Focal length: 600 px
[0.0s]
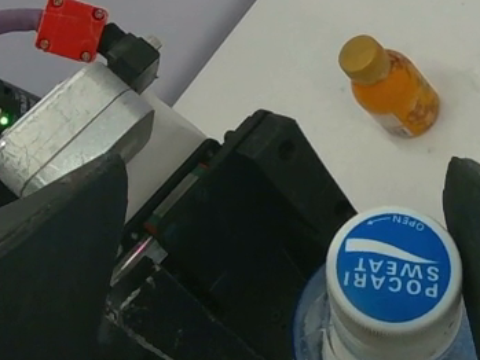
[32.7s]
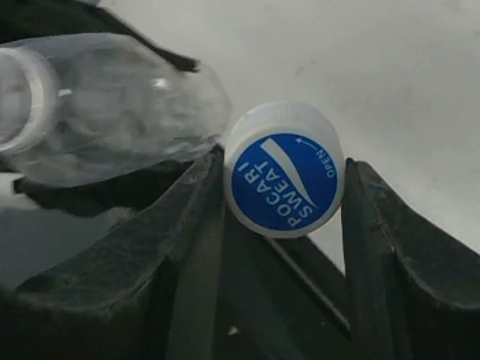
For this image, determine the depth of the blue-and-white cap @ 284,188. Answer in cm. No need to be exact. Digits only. 14
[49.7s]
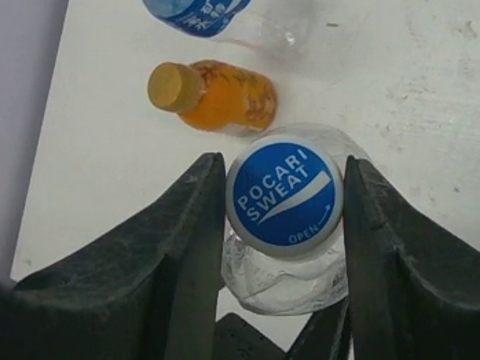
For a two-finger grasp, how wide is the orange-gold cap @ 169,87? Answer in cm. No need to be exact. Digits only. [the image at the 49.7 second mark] 5
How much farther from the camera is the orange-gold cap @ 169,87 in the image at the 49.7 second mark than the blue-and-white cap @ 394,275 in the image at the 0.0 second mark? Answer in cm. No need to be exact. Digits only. 36
